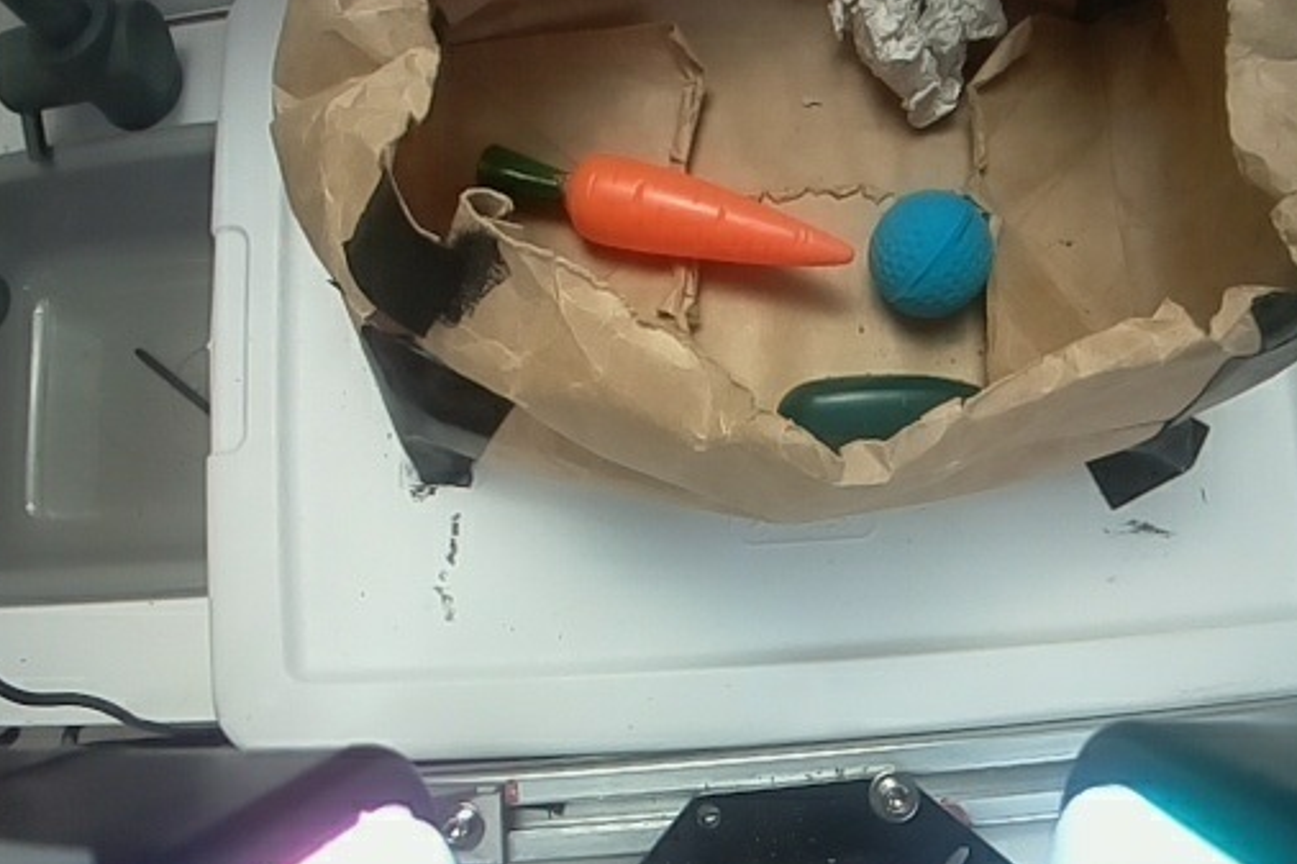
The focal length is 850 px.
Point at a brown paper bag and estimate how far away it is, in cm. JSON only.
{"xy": [1147, 144], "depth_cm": 26.8}
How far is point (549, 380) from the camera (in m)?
0.171
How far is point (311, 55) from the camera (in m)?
0.191
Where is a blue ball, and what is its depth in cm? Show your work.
Position in the image: (929, 247)
Edge pixels: (931, 193), (931, 319)
Apparent size = 319 - 193 = 126 px
Physical size ≈ 3.9 cm
Depth = focal length × physical size / apparent size = 850 × 3.9 / 126 = 26.3 cm
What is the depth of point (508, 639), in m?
0.284
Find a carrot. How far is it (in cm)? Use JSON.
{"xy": [626, 203], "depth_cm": 26.9}
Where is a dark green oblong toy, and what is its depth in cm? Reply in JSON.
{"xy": [839, 408], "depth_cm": 26.5}
